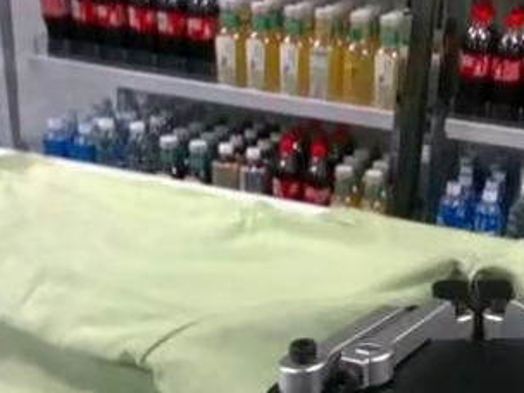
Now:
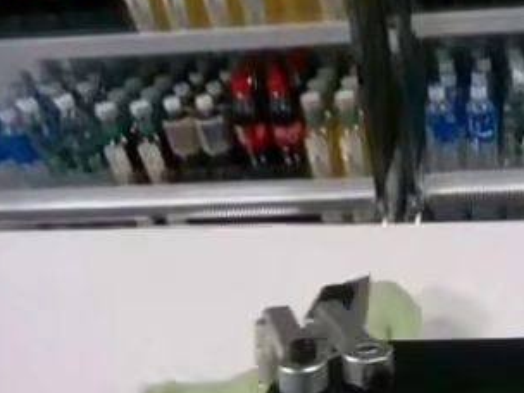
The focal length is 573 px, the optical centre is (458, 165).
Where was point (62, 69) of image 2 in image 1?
[139, 103]
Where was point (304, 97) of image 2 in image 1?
[338, 167]
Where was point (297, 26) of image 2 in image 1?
[350, 107]
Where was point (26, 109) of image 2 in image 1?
[104, 126]
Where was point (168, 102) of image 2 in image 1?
[222, 146]
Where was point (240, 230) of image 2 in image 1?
[293, 204]
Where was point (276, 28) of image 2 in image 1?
[332, 105]
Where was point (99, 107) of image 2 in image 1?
[163, 138]
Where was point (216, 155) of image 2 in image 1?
hidden
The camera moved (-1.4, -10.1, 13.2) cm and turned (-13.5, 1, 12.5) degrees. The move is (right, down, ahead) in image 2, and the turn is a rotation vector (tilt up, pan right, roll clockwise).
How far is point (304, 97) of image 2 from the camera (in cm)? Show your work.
Match in image 1: (338, 167)
Lens distortion: small
Without the rotation = (338, 167) rotated by (13.5, -1, -12.5) degrees = (313, 59)
Shift in y = 59 - 97 = -38 px
Pixels from centre = 59 - 165 = -106 px
Depth = (focal length * move down - pixels from centre * move ahead) / shift = (573 * (-10.1) - (-106) * 13.2) / (-38) = (-5787.3 - (-1399.2)) / (-38) = -4388.1 / (-38) = 115.5 cm
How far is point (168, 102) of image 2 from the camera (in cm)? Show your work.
Match in image 1: (222, 146)
Lens distortion: small
Without the rotation = (222, 146) rotated by (13.5, -1, -12.5) degrees = (191, 63)
Shift in y = 63 - 102 = -39 px
Pixels from centre = 63 - 165 = -102 px
Depth = (focal length * move down - pixels from centre * move ahead) / shift = (573 * (-10.1) - (-102) * 13.2) / (-39) = (-5787.3 - (-1346.4)) / (-39) = -4440.9 / (-39) = 113.9 cm
